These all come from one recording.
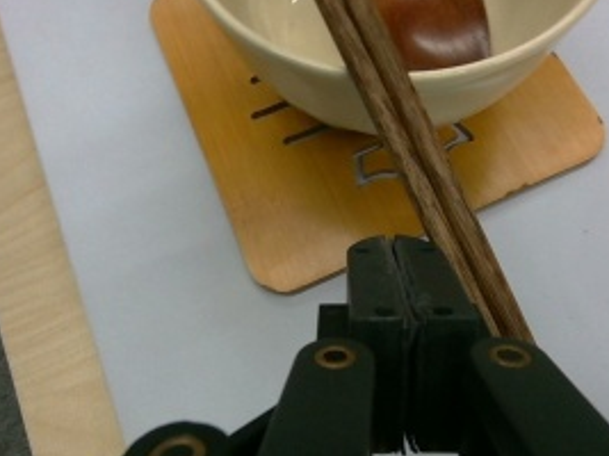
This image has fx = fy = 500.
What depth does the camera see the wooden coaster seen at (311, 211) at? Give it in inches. 6.9
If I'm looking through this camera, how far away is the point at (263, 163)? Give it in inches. 7.2
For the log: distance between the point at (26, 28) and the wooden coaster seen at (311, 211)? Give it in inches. 5.9
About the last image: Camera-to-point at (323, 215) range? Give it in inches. 6.9
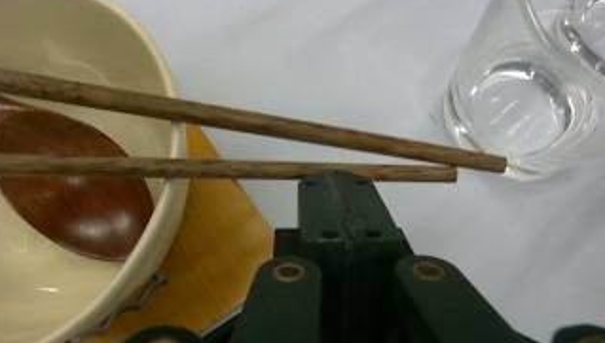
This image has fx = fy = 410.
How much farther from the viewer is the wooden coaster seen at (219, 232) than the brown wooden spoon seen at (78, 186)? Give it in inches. 1.1
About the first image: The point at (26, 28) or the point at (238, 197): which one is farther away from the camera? point at (26, 28)
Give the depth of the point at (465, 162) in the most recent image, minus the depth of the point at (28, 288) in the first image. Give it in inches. -3.3
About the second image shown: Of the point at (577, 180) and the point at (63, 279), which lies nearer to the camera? point at (63, 279)
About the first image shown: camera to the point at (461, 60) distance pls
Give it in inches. 6.3
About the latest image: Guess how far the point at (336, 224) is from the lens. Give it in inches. 3.3
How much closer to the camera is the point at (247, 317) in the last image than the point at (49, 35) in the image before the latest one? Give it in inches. 6.2
